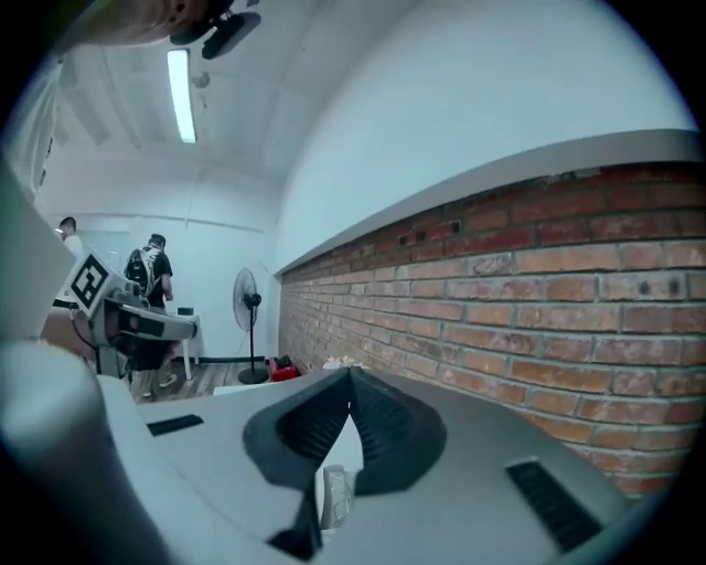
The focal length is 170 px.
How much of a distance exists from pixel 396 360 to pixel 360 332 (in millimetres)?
225

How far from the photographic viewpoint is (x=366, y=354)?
0.665 meters

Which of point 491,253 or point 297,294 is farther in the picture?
point 297,294

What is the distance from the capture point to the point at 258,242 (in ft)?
7.603

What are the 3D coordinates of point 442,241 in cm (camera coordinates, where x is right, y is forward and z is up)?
(26.1, 44.1, 12.3)

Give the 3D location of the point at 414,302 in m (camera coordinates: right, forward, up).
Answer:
(0.194, 0.507, -0.061)

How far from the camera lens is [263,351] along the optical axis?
231.6cm

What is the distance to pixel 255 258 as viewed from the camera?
2296 mm

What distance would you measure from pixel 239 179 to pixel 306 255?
7.557 feet

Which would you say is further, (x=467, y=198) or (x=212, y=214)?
(x=212, y=214)

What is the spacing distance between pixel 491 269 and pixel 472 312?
11.3 centimetres

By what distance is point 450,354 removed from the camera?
1.268ft

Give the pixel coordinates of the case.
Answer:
(333, 491)

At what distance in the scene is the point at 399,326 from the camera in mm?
544

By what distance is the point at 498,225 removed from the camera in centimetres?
31.2

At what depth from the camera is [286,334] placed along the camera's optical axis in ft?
6.286

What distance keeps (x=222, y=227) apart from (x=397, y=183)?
8.729 ft

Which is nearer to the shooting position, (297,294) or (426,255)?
(426,255)
